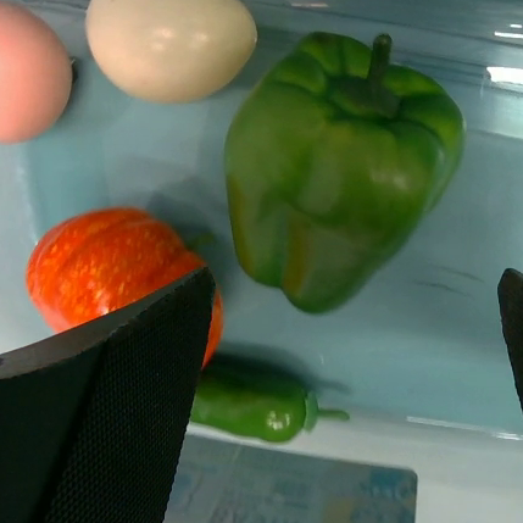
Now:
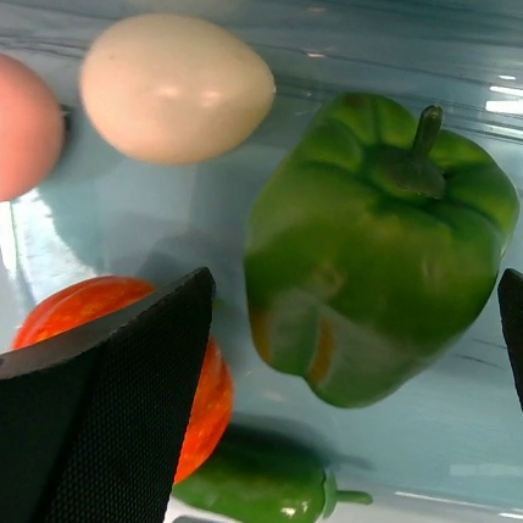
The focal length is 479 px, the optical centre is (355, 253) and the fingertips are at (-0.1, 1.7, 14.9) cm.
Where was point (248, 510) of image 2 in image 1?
[237, 422]
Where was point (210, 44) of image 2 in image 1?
out of view
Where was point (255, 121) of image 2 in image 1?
[238, 64]
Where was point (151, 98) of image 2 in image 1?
[148, 38]
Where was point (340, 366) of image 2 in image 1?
[307, 268]
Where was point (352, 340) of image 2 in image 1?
[319, 241]
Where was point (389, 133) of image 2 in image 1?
[352, 66]
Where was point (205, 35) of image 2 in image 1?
out of view
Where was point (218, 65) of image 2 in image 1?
[206, 9]
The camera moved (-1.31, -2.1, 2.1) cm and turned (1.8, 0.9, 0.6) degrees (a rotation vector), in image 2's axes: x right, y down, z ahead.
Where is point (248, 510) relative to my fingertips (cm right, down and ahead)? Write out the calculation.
In image 1: (237, 422)
Lens distortion: small
Corrected for the turn = (237, 422) rotated by (-1.8, -0.9, -0.6) degrees = (229, 441)
Parallax in y = 441 - 510 = -69 px
Pixels from centre = 441 - 253 = 188 px
Depth = (focal length · move down - pixels from centre · move ahead) / parallax = (479 · (-2.1) - 188 · 2.1) / (-69) = (-1005.9 - 394.8) / (-69) = -1400.7 / (-69) = 20.3 cm
Right of the camera = (x - centre x) · depth / focal length = (248 - 355) · 20.3 / 479 = -4.5 cm
Down from the camera = (y - centre y) · depth / focal length = (510 - 253) · 20.3 / 479 = 10.9 cm
From the fingertips = (right, down, depth) - fingertips = (-4.5, 10.9, 20.3) - (-0.1, 1.7, 14.9) = (-4.4, 9.2, 5.4) cm
Would closing now pinch that exact spot? no
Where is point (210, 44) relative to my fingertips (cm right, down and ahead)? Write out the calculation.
In image 1: out of view, so can't triangulate
Depth by eye ≈ 14.0 cm
Right of the camera = (x - centre x) · depth / focal length = (210 - 355) · 14.0 / 479 = -4.2 cm
Down from the camera = (y - centre y) · depth / focal length = (44 - 253) · 14.0 / 479 = -6.1 cm
From the fingertips = (right, down, depth) - fingertips = (-4.2, -6.1, 14.0) - (-0.1, 1.7, 14.9) = (-4.1, -7.8, -0.9) cm
Would closing now pinch that exact spot? no
